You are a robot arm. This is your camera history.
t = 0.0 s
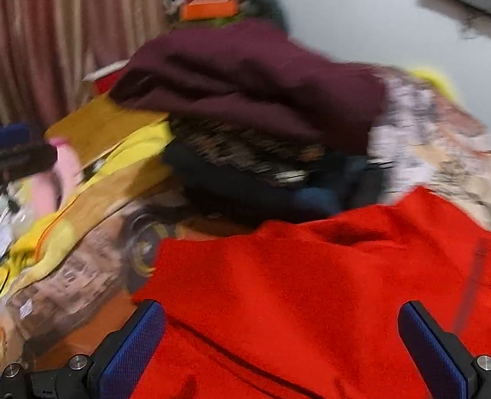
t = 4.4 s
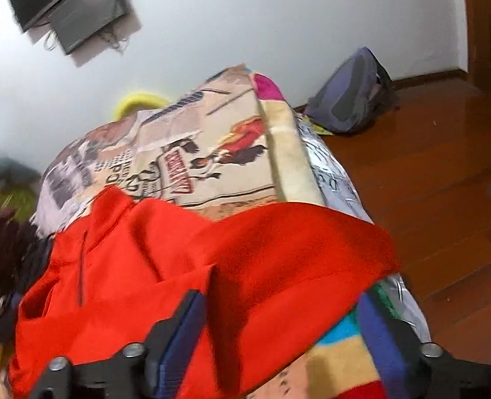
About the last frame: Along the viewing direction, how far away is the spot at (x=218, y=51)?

About 1275mm.

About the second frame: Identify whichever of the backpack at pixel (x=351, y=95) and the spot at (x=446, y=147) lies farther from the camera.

The backpack at pixel (x=351, y=95).

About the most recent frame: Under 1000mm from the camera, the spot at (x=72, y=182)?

Yep.

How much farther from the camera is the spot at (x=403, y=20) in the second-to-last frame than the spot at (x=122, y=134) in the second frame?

220mm.

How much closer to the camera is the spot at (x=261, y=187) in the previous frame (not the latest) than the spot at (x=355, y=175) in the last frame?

780mm.

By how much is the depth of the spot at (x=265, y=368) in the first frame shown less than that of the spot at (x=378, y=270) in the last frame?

85mm.

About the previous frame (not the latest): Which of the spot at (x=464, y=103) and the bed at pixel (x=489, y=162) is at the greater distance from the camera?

The spot at (x=464, y=103).

